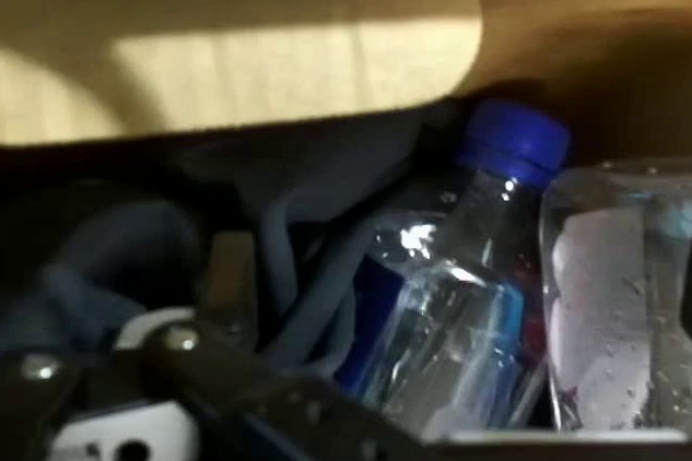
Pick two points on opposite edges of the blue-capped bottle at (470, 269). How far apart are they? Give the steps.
Real size ≈ 4.7 cm
Opposite edges: (366, 259), (539, 276)
Size in the image = √((539 − 366)² + (276 − 259)²) = 174 px
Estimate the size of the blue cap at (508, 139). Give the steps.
Real size ≈ 2.9 cm
Opposite edges: (467, 127), (564, 157)
Size in the image = √((564 − 467)² + (157 − 127)²) = 102 px
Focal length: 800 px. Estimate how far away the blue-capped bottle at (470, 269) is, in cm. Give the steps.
Depth = focal length × real size / size in the image = 800 × 4.7 / 174 = 21.6 cm
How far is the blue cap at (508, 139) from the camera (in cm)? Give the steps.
Depth = focal length × real size / size in the image = 800 × 2.9 / 102 = 22.7 cm
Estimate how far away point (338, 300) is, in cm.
20.8
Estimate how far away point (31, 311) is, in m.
0.167
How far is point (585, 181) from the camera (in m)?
0.208
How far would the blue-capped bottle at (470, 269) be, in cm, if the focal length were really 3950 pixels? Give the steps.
Depth = focal length × real size / size in the image = 3950 × 4.7 / 174 = 106.7 cm
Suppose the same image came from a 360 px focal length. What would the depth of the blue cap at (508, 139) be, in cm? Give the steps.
Depth = focal length × real size / size in the image = 360 × 2.9 / 102 = 10.2 cm
